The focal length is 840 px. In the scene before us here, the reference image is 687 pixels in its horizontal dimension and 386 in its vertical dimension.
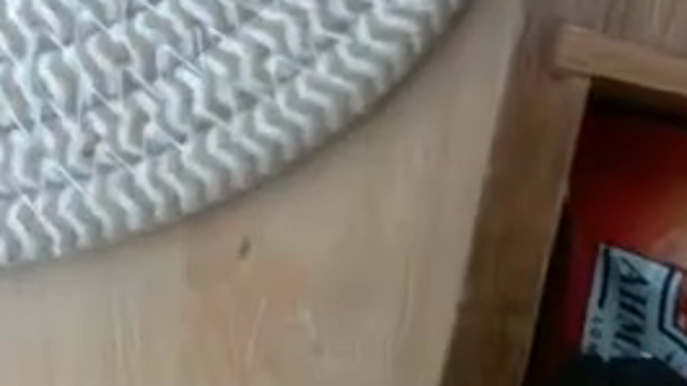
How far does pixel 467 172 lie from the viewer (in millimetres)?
126

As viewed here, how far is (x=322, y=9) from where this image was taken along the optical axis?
12.4 centimetres

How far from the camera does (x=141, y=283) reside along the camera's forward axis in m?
0.14

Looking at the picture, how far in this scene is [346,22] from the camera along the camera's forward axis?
0.12m

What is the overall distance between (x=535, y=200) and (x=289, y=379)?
59 millimetres

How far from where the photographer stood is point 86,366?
0.14 meters

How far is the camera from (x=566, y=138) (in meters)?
0.09

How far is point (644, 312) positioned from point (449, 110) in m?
0.05

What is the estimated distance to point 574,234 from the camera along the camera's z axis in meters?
0.09

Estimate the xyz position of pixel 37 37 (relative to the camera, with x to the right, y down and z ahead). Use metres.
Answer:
(-0.043, -0.022, 0.132)

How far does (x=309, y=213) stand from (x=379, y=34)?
0.03 metres

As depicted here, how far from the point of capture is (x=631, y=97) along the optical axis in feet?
0.29

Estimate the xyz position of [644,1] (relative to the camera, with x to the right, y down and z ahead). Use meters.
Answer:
(0.045, -0.029, 0.120)

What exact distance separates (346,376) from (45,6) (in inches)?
2.73

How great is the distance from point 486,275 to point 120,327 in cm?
6.7

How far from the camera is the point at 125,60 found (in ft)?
0.43

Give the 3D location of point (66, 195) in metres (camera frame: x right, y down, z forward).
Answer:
(-0.039, 0.001, 0.133)

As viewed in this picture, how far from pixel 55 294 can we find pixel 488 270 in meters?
0.07
